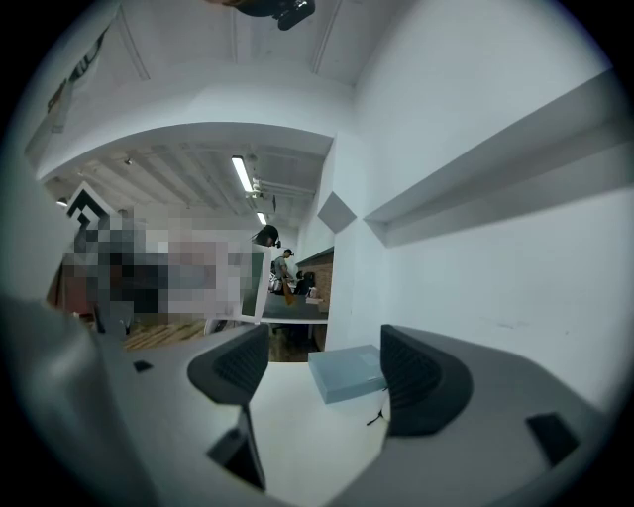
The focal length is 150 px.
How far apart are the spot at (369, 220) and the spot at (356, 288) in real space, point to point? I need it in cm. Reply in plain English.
A string stretched from the spot at (369, 220) to the spot at (356, 288) would measure 38.4cm.
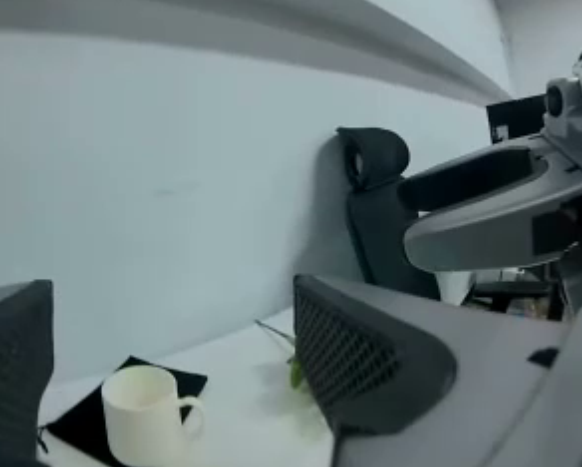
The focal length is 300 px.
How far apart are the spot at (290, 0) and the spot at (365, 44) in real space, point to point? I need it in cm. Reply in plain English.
A string stretched from the spot at (290, 0) to the spot at (365, 44) would measure 44.4cm.
